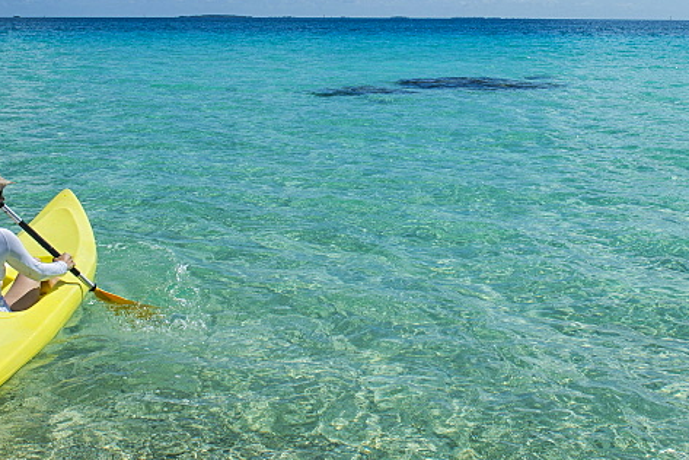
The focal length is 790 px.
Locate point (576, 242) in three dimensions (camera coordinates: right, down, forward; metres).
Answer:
(2.91, 0.14, 9.98)

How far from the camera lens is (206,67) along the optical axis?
39275 mm

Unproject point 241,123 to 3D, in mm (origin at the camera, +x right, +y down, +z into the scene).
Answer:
(-2671, -2779, 20246)

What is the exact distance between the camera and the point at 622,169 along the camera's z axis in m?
14.5

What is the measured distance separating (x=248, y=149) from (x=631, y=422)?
465 inches

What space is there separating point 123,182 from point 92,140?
467 cm

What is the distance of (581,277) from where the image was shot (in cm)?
873

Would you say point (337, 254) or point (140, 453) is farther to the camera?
point (337, 254)

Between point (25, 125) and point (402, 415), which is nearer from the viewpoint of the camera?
point (402, 415)

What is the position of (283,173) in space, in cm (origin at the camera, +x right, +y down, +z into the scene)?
(-109, -101, 1399)

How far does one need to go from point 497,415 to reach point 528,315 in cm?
200

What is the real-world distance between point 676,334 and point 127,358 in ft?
16.1

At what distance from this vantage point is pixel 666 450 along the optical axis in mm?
5484

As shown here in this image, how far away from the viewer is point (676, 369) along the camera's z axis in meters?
6.63

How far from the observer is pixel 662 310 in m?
7.81

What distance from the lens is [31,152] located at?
638 inches

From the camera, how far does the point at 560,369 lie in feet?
21.7

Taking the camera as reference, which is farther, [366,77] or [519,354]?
[366,77]

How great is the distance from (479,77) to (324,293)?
28515 mm

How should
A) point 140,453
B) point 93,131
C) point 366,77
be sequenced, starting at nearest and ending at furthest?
point 140,453 → point 93,131 → point 366,77

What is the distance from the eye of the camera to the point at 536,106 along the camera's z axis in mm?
24218

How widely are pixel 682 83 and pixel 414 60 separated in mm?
18460

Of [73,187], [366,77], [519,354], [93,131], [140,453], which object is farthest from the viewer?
[366,77]
